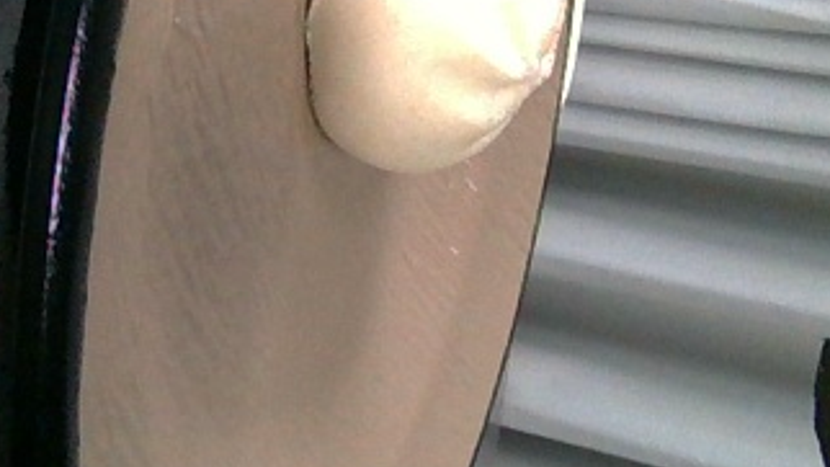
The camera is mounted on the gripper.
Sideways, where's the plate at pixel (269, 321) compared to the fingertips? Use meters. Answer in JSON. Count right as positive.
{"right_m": -0.013}

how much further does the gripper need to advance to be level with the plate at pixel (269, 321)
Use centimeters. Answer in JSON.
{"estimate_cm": 7.3}

